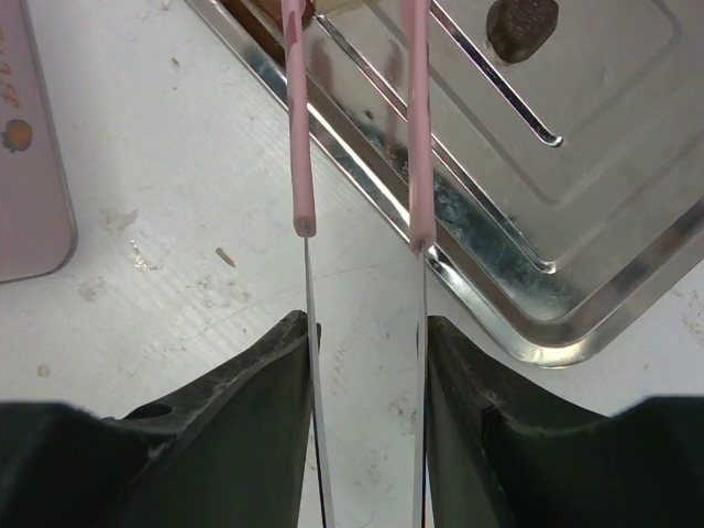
[request] Point 109,47 is how far from the camera?
[reply] about 23.5 centimeters
[request] Let me know whether point 380,25 is farther from the camera than 53 centimeters. Answer yes or no.
[reply] no
[request] Give me the direct distance from point 75,260 to point 380,25.
[reply] about 19.0 centimeters
[request] Estimate the camera's range to point 446,482.
[reply] about 9.5 centimeters
[request] Find the distance between point 136,73 and the camera.
[reply] about 23.6 centimeters
[request] For this image, determine the depth of point 75,260.
[reply] about 24.4 centimeters
[request] camera to point 231,371 distance pls
[reply] about 9.6 centimeters
[request] Compute the depth of point 550,294 in camera coordinates.
[reply] about 23.9 centimeters
